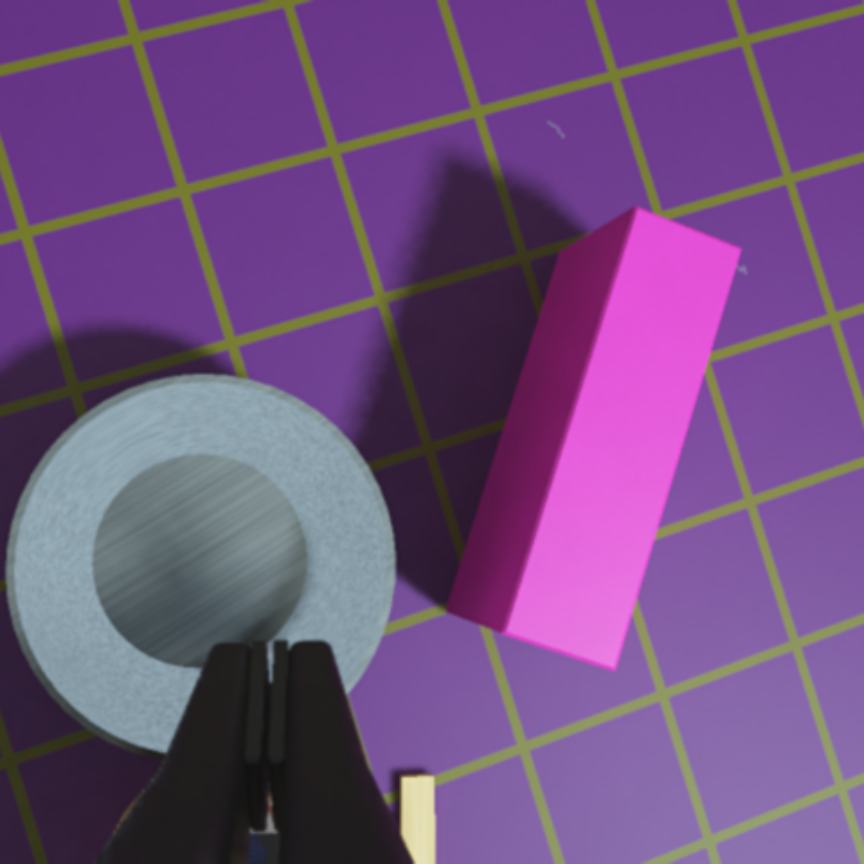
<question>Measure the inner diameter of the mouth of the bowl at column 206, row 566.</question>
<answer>about 9.3 cm</answer>
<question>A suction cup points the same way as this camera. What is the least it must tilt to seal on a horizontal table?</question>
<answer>about 15°</answer>
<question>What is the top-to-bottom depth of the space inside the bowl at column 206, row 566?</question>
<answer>about 2.9 cm</answer>
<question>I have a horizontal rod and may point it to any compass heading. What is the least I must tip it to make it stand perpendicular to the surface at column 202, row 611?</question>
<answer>about 90°</answer>
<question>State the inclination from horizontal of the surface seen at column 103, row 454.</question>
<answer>about 58°</answer>
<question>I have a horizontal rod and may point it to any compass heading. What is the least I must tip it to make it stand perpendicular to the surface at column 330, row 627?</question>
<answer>about 32°</answer>
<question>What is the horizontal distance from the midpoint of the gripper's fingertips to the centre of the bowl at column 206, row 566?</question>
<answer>about 0.8 cm</answer>
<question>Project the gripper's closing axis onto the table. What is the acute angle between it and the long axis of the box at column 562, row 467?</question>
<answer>about 70°</answer>
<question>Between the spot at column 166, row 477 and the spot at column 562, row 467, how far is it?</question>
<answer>about 10.8 cm</answer>
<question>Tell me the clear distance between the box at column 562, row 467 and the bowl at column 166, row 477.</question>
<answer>about 2.3 cm</answer>
